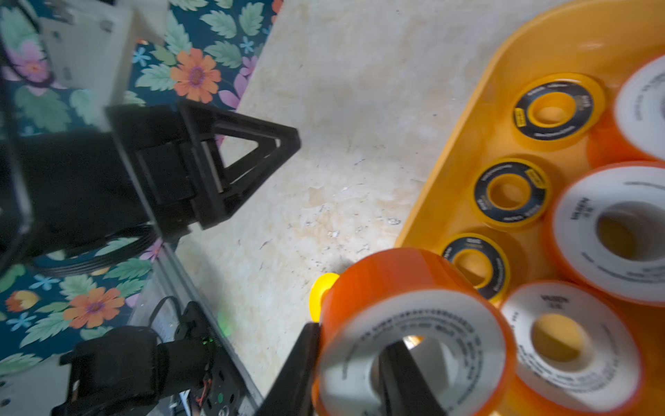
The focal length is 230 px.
Q: please estimate depth for the spot at (191, 13)
A: 45.5cm
Q: I want to know how far the spot at (350, 101) is from the camera.
A: 33.5cm
Q: What's the range from the camera to the spot at (186, 120)?
A: 11.8cm
Q: The spot at (143, 174) vs the spot at (563, 206), which is nearer the lens?
A: the spot at (143, 174)
Q: How much distance separates the camera from the spot at (361, 155)?
A: 30.1cm
Q: Find the depth of the spot at (196, 338).
A: 36.0cm
Q: What's the 3D distance the spot at (196, 338) to the spot at (186, 120)?
A: 36.7cm
